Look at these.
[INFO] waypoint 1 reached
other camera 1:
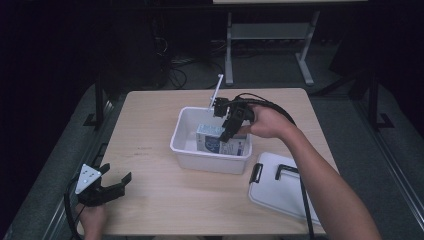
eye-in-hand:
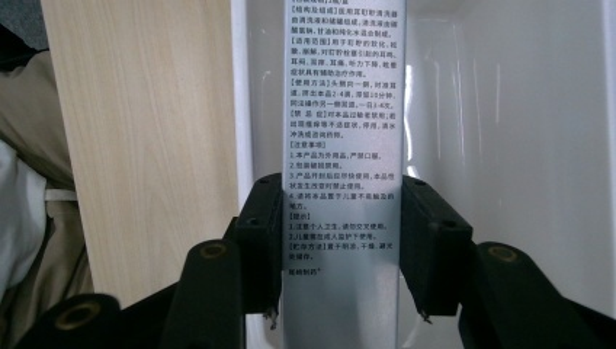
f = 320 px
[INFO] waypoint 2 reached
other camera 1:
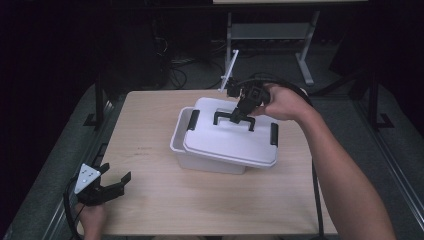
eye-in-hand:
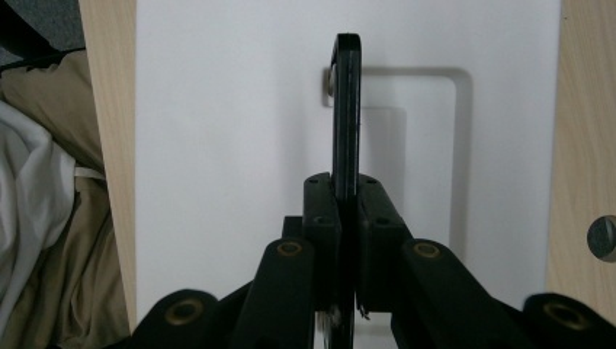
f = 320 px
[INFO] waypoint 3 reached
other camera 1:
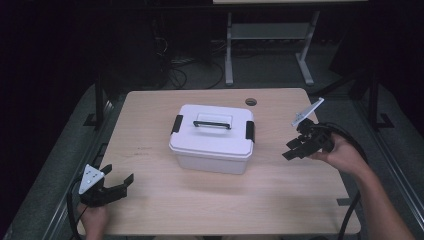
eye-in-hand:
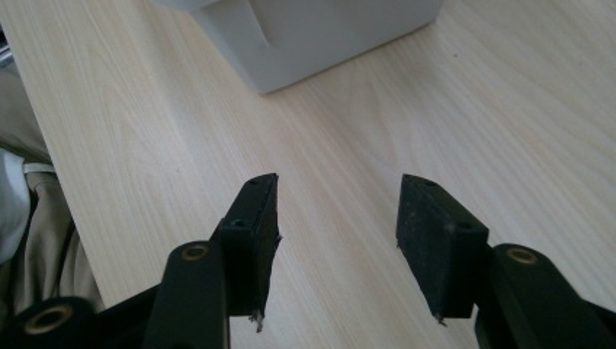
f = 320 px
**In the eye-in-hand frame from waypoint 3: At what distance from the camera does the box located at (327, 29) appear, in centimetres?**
About 19.7 cm.

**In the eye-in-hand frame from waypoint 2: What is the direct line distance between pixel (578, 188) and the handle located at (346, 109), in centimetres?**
About 37.4 cm.

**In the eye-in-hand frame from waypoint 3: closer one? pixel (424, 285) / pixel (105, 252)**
Pixel (424, 285).

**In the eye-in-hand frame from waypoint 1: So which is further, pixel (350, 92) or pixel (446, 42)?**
Pixel (446, 42).

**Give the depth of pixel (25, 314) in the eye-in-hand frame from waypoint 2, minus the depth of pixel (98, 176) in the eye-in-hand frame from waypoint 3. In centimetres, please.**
13.4 cm.

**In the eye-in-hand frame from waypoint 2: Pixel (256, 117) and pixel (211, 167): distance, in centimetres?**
About 4.0 cm.

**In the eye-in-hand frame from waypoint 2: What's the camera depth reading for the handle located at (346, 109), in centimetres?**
About 8.7 cm.

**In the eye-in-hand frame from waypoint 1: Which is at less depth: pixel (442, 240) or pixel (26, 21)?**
Pixel (442, 240).

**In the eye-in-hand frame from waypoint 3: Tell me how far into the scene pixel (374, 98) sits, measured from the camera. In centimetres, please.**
About 23.7 cm.

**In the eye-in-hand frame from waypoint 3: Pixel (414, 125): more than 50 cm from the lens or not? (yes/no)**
No.

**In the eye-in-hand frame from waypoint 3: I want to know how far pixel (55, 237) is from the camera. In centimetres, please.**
About 32.9 cm.

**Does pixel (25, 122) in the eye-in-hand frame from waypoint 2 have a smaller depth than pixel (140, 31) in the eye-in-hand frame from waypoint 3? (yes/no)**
No.

